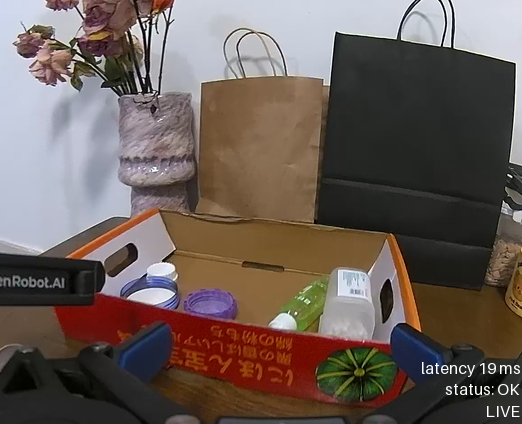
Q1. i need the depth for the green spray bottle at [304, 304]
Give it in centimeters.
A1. 31.1

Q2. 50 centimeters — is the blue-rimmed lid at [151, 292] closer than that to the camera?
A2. yep

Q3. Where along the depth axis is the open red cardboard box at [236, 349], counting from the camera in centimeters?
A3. 22.5

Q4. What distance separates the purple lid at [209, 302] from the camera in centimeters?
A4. 32.9

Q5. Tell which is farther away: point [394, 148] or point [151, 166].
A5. point [151, 166]

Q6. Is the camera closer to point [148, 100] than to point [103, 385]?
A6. nope

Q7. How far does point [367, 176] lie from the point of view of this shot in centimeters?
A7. 41.7

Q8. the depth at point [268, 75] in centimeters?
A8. 52.8

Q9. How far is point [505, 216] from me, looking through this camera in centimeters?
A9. 37.0

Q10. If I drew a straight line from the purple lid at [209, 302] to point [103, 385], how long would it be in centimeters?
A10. 26.9

